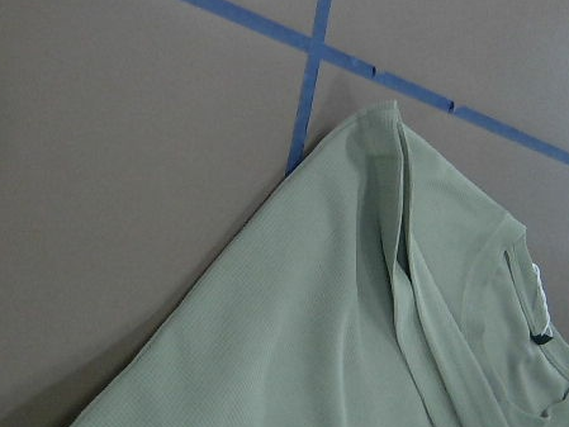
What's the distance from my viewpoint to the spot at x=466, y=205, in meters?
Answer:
0.431
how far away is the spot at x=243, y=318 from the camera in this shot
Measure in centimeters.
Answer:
32.4
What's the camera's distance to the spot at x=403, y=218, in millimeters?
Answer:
389
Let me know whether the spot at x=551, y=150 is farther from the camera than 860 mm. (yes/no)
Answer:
no
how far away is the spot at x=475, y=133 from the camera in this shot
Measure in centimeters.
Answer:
43.4
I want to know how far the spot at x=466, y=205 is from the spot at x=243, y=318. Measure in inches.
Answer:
7.7
